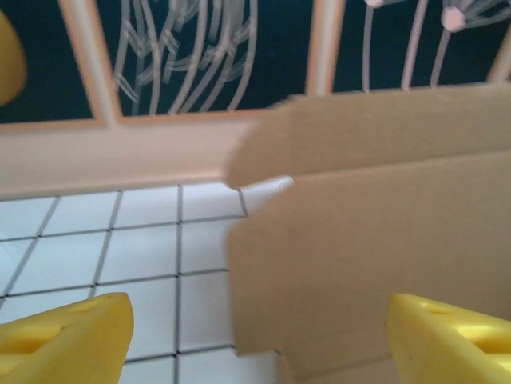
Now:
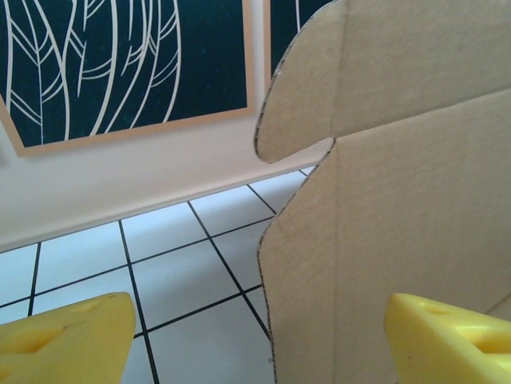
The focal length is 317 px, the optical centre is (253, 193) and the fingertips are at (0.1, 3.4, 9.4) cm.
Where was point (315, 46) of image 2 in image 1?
[270, 128]
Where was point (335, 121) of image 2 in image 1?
[291, 167]
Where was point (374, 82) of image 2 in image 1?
[323, 147]
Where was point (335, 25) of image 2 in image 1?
[285, 117]
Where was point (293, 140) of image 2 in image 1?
[255, 177]
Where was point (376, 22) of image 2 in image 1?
[319, 114]
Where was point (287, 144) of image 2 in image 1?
[250, 179]
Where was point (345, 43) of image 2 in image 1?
[294, 126]
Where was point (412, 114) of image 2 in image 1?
[361, 167]
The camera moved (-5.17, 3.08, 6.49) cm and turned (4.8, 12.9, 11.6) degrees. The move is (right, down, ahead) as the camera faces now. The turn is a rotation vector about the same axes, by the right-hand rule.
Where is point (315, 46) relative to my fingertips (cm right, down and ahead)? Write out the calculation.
Same point in image 1: (270, 128)
Lens distortion: small
Without the rotation = (270, 128) rotated by (-4.8, -12.9, -11.6) degrees = (188, 159)
Parallax in x = 188 - 315 = -127 px
Pixels from centre = 188 - 253 = -65 px
Depth = (focal length * move right - pixels from centre * move ahead) / parallax = (317 * (-5.17) - (-65) * 6.49) / (-127) = (-1638.89 - (-421.85)) / (-127) = -1217.04 / (-127) = 9.6 cm
Right of the camera = (x - centre x) * depth / focal length = (315 - 253) * 9.6 / 317 = 1.9 cm
Down from the camera = (y - centre y) * depth / focal length = (46 - 193) * 9.6 / 317 = -4.5 cm
From the fingertips = (right, down, depth) - fingertips = (1.9, -4.5, 9.6) - (0.1, 3.4, 9.4) = (1.8, -7.9, 0.2) cm
If I closed now, would that point be between the fingertips? no
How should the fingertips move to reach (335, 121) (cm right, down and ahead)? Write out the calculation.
Same point in image 1: (291, 167)
Lens distortion: small
Without the rotation = (291, 167) rotated by (-4.8, -12.9, -11.6) degrees = (216, 194)
Parallax in x = 216 - 335 = -119 px
Pixels from centre = 216 - 253 = -37 px
Depth = (focal length * move right - pixels from centre * move ahead) / parallax = (317 * (-5.17) - (-37) * 6.49) / (-119) = (-1638.89 - (-240.13)) / (-119) = -1398.76 / (-119) = 11.8 cm
Right of the camera = (x - centre x) * depth / focal length = (335 - 253) * 11.8 / 317 = 3.1 cm
Down from the camera = (y - centre y) * depth / focal length = (121 - 193) * 11.8 / 317 = -2.7 cm
From the fingertips = (right, down, depth) - fingertips = (3.1, -2.7, 11.8) - (0.1, 3.4, 9.4) = (3.0, -6.1, 2.4) cm
If I closed now, would that point be between the fingertips? no
